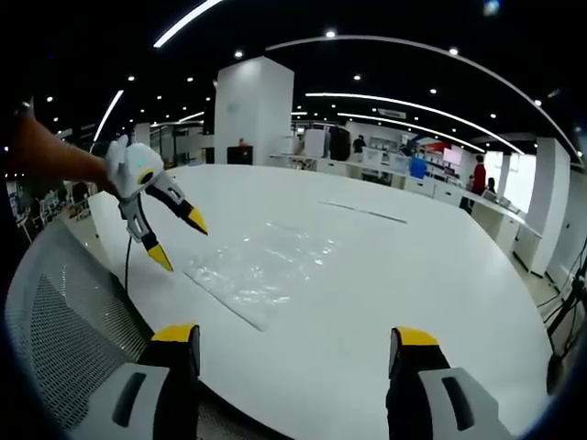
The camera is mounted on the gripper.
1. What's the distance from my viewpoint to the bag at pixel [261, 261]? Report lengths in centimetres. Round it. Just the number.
32
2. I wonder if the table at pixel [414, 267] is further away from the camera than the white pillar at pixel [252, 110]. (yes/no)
No.
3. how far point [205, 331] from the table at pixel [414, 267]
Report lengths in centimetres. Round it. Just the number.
36
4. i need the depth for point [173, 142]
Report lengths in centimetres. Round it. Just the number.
458
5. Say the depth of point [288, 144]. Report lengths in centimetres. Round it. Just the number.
257
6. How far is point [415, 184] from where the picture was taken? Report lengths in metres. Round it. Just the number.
1.98
